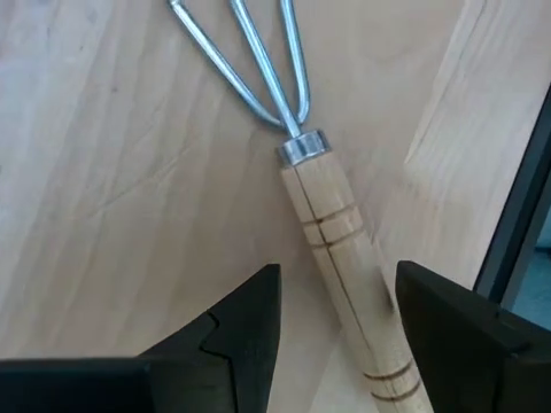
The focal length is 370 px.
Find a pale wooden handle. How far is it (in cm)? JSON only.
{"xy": [317, 184], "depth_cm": 10.0}
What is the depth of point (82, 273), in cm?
9.9
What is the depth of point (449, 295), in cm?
8.0
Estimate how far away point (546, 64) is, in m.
0.134
